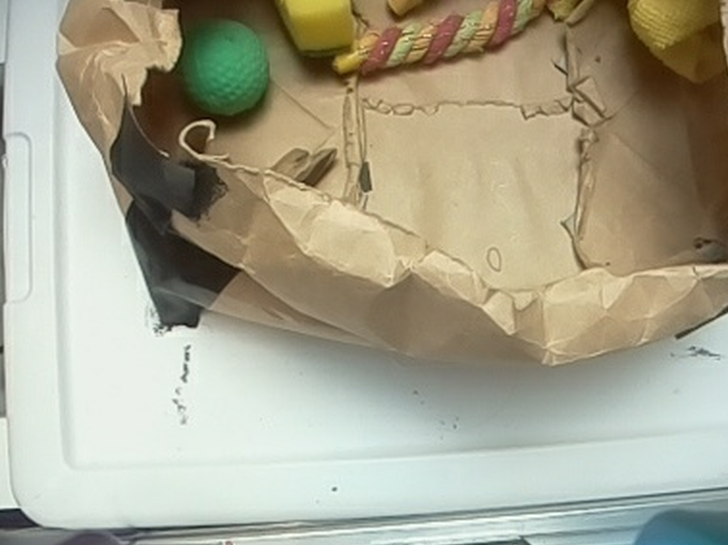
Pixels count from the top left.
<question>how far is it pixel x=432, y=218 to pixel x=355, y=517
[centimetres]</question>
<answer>Somewhere around 14.0 cm.</answer>
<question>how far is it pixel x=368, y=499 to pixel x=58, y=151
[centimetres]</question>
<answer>Somewhere around 22.3 cm.</answer>
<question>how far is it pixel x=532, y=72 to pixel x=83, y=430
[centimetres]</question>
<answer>Somewhere around 27.0 cm.</answer>
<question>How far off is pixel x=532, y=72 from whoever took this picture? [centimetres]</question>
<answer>It's about 30.9 cm away.</answer>
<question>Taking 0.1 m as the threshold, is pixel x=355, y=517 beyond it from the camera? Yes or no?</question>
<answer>yes</answer>
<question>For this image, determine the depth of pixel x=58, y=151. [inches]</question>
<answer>The camera is 12.3 in from pixel x=58, y=151.</answer>
